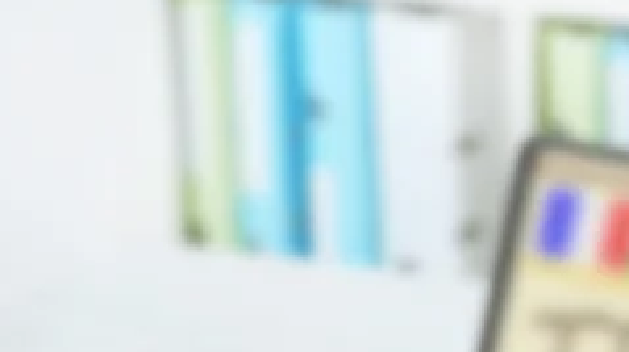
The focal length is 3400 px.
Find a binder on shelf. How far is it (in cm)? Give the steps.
Pixel: (435, 140)
Edges: (430, 11), (443, 274)
Apparent size = √((443 − 430)² + (274 − 11)²) = 263 px
Physical size ≈ 26.7 cm
Distance from the camera = focal length × physical size / apparent size = 3400 × 26.7 / 263 = 345.2 cm
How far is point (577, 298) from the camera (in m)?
1.859
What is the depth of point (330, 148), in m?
3.429
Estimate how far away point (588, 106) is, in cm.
338.1
